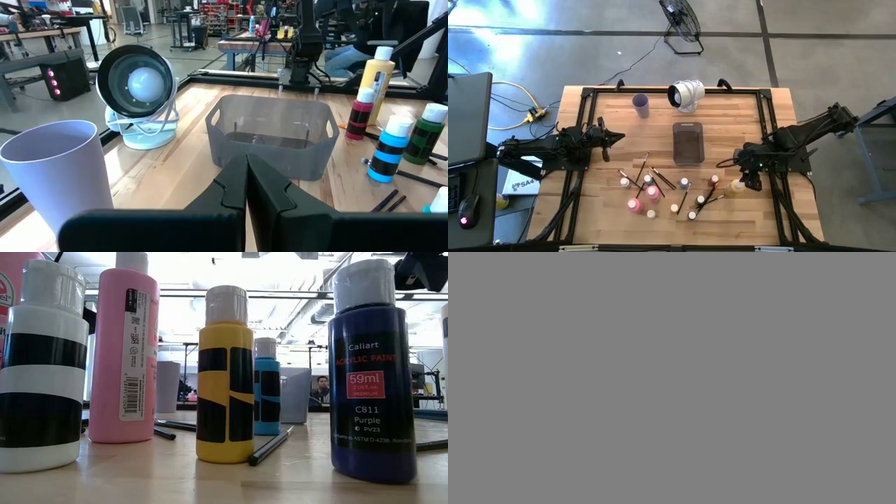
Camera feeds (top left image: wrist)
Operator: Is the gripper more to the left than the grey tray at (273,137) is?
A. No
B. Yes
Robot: B
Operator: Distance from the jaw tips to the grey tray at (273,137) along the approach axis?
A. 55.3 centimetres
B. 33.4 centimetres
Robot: B
